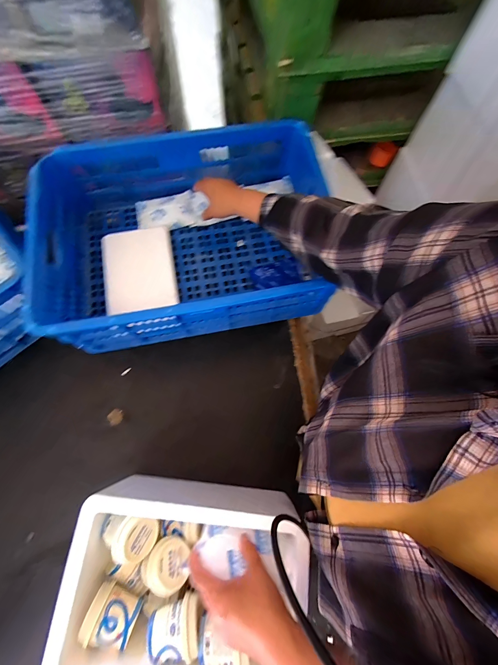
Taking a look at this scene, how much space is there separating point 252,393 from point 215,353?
0.440 feet

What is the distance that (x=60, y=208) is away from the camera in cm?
63.1

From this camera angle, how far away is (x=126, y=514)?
395mm

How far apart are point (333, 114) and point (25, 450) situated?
3.600 ft

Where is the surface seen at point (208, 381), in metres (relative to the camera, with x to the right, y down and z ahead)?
(-0.098, 0.116, 0.637)

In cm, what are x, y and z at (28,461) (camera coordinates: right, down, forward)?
(-45.8, 26.8, 55.2)

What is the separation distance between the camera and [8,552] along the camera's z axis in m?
0.502

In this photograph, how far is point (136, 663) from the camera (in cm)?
36.0

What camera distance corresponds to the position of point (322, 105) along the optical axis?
69.8cm

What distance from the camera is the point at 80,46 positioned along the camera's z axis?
54.4 cm

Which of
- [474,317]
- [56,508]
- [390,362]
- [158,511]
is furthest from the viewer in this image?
[56,508]

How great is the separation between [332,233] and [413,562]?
37.7cm

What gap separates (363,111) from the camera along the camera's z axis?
71.4 centimetres

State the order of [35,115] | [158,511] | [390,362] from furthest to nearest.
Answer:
[35,115], [158,511], [390,362]

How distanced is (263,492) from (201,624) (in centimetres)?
20.2

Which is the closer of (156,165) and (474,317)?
(474,317)

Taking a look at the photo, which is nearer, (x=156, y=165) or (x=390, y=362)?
(x=390, y=362)

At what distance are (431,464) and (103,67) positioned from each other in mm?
899

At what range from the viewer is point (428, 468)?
8.40 inches

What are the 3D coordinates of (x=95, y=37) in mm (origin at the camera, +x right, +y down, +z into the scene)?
(-310, -593, 535)

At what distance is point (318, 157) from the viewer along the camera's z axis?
0.595 metres

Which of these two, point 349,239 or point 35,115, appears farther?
point 35,115

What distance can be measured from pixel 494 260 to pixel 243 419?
20.82 inches
